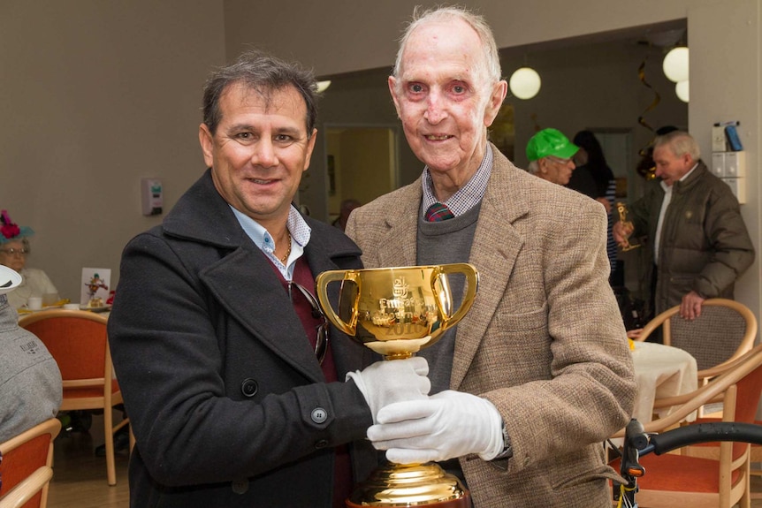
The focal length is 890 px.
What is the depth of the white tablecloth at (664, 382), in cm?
335.2
